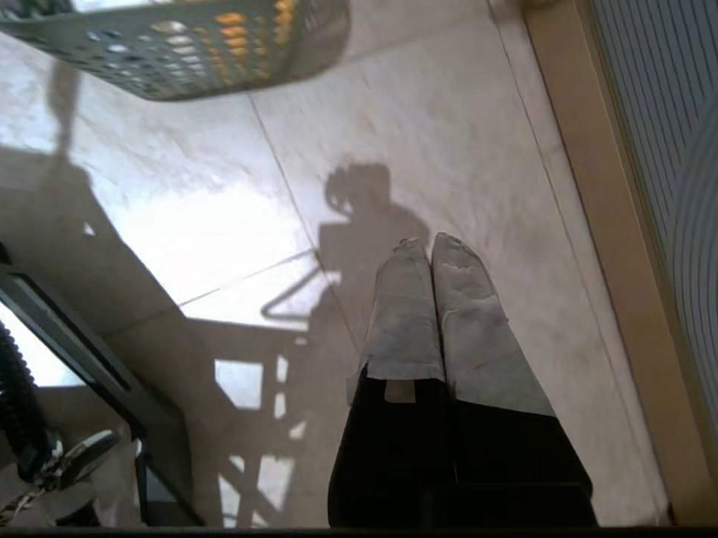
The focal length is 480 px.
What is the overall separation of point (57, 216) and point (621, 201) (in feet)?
2.171

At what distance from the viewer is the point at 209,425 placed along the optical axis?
59.8cm

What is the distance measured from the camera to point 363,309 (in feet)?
2.051

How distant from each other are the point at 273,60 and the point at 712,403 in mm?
635

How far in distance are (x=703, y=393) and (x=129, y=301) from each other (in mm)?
699

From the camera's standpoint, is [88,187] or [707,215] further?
[88,187]

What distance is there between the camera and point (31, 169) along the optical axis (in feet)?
1.810

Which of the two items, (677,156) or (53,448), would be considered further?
(677,156)

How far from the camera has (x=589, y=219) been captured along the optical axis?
2.124 feet

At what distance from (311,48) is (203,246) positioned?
0.892ft

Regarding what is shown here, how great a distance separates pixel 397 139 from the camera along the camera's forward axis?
609 mm

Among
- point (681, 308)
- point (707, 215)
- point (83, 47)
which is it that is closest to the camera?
point (83, 47)

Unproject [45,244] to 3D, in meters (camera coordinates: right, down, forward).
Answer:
(-0.350, -0.027, 0.559)

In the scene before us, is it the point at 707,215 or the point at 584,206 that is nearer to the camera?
the point at 707,215

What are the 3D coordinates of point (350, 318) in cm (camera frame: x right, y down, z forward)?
(-1.0, 6.3, 61.9)

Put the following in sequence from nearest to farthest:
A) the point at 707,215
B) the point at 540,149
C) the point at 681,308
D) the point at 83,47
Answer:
the point at 83,47 → the point at 707,215 → the point at 681,308 → the point at 540,149

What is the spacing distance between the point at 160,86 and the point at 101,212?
0.565ft

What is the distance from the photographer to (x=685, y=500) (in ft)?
2.201

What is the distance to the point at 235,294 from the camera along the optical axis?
0.594 metres

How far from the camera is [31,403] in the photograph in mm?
323

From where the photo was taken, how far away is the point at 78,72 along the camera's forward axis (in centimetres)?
55.2

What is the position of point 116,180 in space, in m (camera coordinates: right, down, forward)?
(-0.275, -0.101, 0.566)

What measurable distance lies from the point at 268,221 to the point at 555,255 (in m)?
0.392
